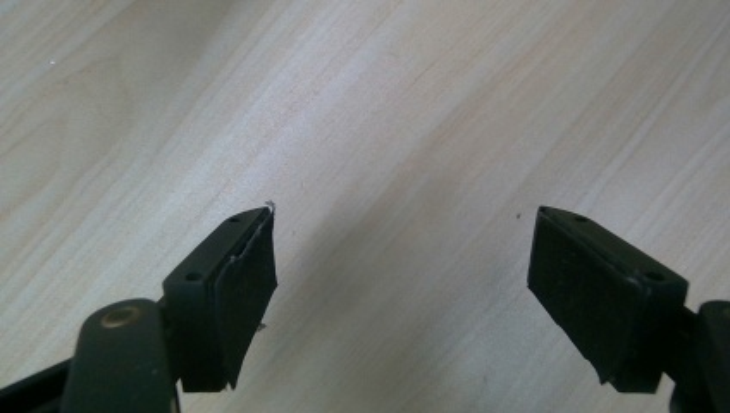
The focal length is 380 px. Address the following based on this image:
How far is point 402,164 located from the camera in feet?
0.47

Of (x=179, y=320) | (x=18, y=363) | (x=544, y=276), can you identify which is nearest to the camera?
(x=179, y=320)

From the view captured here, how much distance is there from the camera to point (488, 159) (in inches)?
5.72

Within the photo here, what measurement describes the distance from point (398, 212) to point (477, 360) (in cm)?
6.5

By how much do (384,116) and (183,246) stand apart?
90 mm

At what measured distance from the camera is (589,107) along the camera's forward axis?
14.8 cm

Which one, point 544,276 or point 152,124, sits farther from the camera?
point 152,124

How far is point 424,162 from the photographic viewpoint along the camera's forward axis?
14.4 cm

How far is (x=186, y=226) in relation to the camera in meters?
0.14

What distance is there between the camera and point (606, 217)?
14.8 cm

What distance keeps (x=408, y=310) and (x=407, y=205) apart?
0.04 meters

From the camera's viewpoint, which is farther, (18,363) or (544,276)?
(18,363)

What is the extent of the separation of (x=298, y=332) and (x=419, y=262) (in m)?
0.05

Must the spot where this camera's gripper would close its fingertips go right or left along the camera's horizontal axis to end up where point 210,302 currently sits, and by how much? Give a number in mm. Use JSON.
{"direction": "left", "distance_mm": 36}

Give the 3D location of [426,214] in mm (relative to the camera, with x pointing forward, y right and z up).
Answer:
(144, 23, -3)

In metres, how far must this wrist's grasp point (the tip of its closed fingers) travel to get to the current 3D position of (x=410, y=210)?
0.03

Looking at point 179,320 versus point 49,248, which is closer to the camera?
point 179,320

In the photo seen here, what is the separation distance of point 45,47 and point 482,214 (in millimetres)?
174

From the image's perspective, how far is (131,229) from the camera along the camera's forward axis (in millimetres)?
138

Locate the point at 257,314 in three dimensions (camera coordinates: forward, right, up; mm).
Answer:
(85, -25, -25)

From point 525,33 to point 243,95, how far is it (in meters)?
0.11

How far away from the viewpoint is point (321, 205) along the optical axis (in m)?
0.14

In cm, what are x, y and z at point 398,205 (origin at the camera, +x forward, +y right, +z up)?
(14.3, 1.3, 0.0)

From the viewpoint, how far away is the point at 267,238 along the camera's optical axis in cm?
9.3

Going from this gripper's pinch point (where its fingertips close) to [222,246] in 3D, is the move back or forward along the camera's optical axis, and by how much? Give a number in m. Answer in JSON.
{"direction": "back", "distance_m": 0.038}

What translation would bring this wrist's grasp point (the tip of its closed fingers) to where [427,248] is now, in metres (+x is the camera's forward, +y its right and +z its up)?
(0.030, 0.014, -0.009)

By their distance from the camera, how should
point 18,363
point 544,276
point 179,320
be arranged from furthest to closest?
1. point 18,363
2. point 544,276
3. point 179,320
